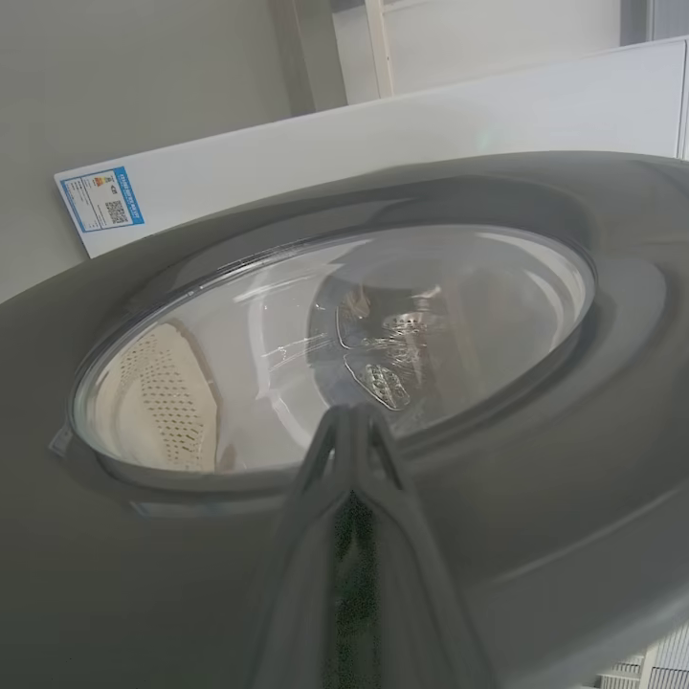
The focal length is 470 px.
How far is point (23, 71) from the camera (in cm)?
51.7
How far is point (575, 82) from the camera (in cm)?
35.2
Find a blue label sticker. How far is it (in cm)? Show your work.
Location: (102, 199)
Edges: (94, 172), (107, 229)
Apparent size = √((107 − 94)² + (229 − 172)²) = 58 px
Actual size ≈ 6.9 cm
Distance from the camera = focal length × actual size / apparent size = 470 × 6.9 / 58 = 55.9 cm
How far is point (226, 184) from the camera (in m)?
0.50
